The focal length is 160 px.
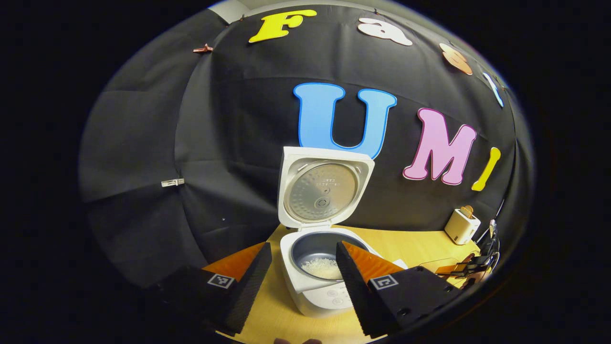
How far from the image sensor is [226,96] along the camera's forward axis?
445 mm

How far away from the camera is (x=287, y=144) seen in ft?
1.613

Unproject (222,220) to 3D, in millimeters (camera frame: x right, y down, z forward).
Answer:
(-379, 232, 604)

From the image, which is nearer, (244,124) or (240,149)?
(244,124)

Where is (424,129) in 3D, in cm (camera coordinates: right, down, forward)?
(38.2, -16.6, 36.1)

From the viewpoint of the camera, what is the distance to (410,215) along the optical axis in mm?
541

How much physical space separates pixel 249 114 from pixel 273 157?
19.5 cm

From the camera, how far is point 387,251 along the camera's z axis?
47.1 centimetres

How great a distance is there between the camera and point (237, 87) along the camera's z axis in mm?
425

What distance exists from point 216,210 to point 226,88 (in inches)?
22.41

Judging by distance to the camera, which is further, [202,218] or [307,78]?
[202,218]

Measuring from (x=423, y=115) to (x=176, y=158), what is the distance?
0.863 m

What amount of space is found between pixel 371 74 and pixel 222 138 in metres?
0.584

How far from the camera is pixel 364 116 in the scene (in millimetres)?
401

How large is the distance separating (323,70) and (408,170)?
45.7 centimetres

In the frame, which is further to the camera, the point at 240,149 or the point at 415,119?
the point at 240,149

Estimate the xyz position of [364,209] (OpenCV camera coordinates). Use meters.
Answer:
(0.235, 0.150, 0.560)

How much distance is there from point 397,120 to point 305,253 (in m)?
0.521

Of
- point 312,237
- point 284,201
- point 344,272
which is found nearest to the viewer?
point 344,272

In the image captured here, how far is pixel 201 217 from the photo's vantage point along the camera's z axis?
0.526 m

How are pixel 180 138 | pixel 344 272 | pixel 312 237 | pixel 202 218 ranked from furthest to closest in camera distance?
pixel 202 218, pixel 180 138, pixel 312 237, pixel 344 272

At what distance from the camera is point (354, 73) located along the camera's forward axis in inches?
13.59

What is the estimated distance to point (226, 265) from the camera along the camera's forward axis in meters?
0.087
